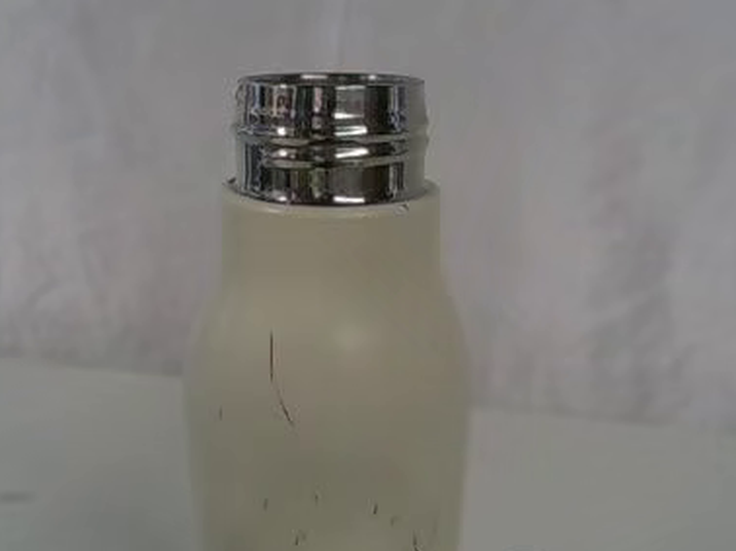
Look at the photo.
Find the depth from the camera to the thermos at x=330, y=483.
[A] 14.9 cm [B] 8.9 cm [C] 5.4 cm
A
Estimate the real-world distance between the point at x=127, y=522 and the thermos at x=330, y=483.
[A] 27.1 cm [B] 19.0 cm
A
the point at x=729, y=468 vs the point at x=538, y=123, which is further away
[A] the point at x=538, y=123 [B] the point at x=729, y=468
A
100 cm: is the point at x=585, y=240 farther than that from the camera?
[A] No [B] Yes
A
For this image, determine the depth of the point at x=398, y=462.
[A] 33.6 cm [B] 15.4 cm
B
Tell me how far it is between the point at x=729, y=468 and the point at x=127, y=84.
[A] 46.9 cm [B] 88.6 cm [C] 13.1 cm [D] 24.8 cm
A
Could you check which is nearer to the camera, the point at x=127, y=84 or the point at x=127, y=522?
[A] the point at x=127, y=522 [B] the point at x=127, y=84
A
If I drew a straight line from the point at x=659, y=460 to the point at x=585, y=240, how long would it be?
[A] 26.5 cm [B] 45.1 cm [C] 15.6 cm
C
